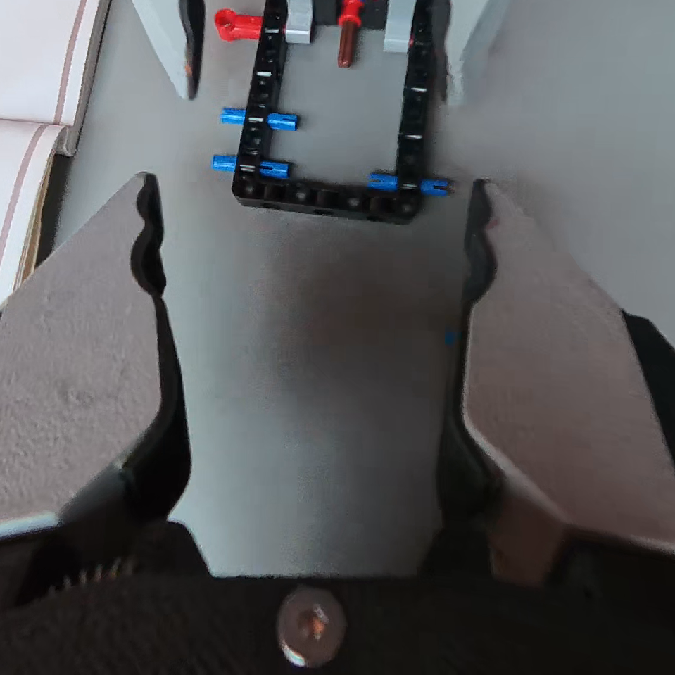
Say the depth of the grey table @ [299, 396]. Answer in centimetres. Number only. 16.7
What is the depth value of the spot at [535, 414] (centimetres)? Number only. 7.8
So which is further, the spot at [661, 547] or the spot at [410, 46]? spot at [410, 46]
Please tell me the depth of the spot at [257, 25] as seen from the camera. Answer in centimetres. Number only. 16.8
What is the depth value of the spot at [150, 597] (centimetres)? Number only. 5.7
Depth estimate for the spot at [326, 609], please. Answer in centimetres. Number only. 5.8
what is distance of the spot at [575, 598] to the camera
Answer in centimetres. Number only. 6.4
